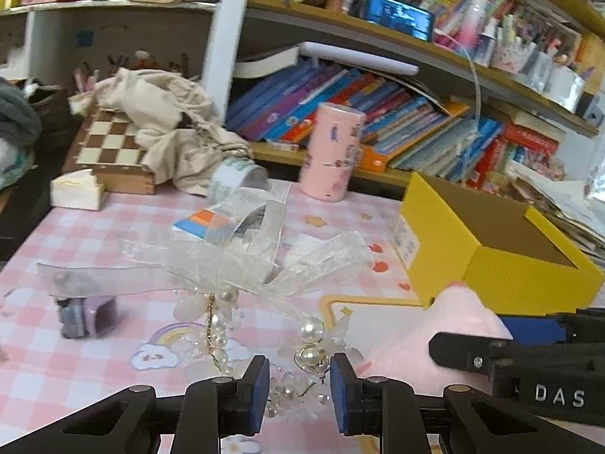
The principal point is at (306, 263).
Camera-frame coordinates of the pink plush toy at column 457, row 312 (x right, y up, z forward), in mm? 89, -23, 204
